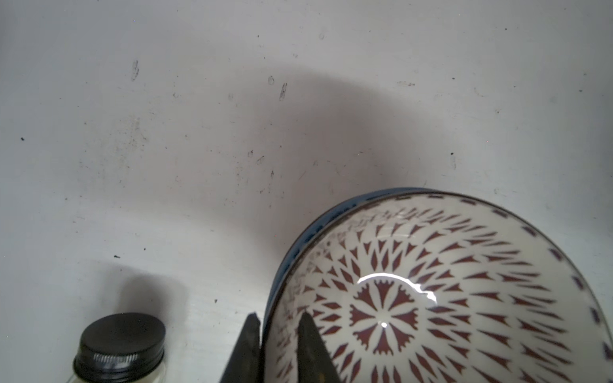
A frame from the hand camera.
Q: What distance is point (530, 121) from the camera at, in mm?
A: Depth: 198 mm.
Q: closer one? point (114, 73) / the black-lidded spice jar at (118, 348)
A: The black-lidded spice jar at (118, 348), I think.
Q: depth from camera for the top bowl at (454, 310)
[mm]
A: Its depth is about 130 mm.
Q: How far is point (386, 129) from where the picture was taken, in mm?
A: I'd say 184 mm.
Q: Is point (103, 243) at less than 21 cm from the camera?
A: yes
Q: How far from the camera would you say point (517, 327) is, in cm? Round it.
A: That's 11 cm.
